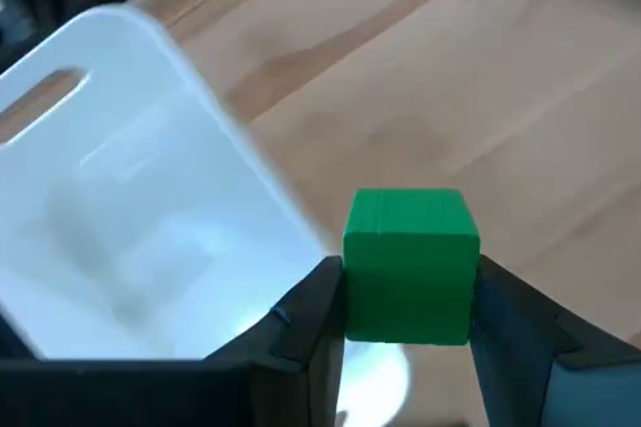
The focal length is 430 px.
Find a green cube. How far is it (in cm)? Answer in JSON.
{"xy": [411, 241], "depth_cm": 9.1}
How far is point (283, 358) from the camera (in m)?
0.059
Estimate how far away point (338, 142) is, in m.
0.241
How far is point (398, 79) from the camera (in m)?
0.239
